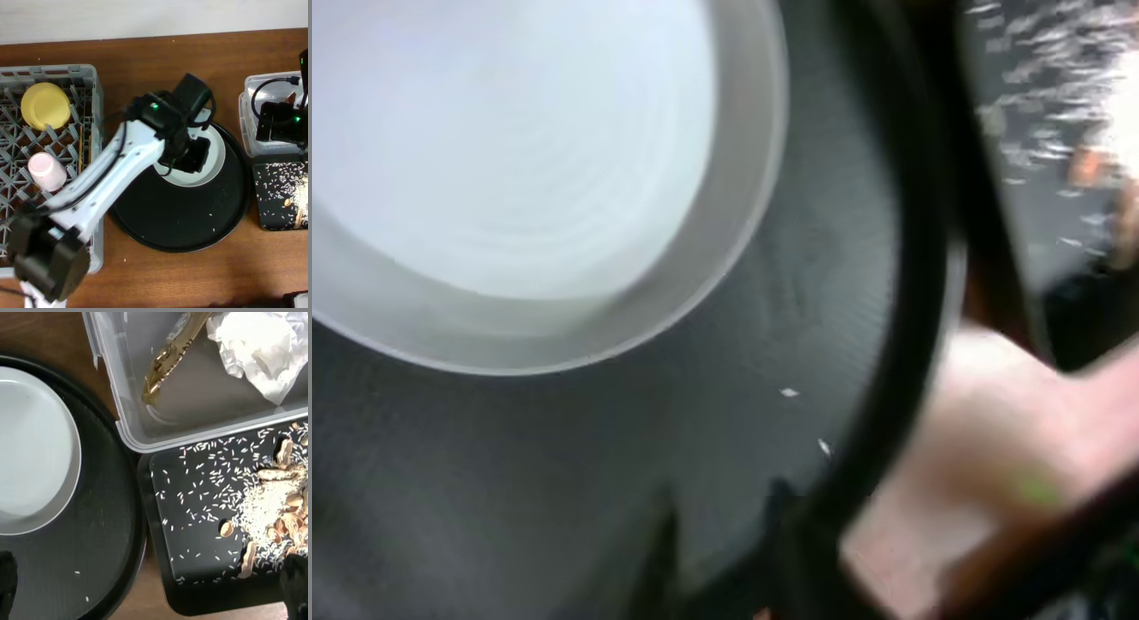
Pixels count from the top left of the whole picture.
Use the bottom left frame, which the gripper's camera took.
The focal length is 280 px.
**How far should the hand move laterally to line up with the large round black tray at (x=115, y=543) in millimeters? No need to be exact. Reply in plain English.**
Roughly 39 mm left for the large round black tray at (x=115, y=543).

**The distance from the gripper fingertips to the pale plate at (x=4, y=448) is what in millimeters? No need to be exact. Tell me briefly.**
roughly 289 mm

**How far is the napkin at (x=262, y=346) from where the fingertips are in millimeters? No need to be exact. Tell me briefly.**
Estimated at 243 mm.

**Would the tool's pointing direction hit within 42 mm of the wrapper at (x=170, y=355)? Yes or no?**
no

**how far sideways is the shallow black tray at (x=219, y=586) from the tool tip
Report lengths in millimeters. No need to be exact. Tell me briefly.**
Probably 85 mm right.

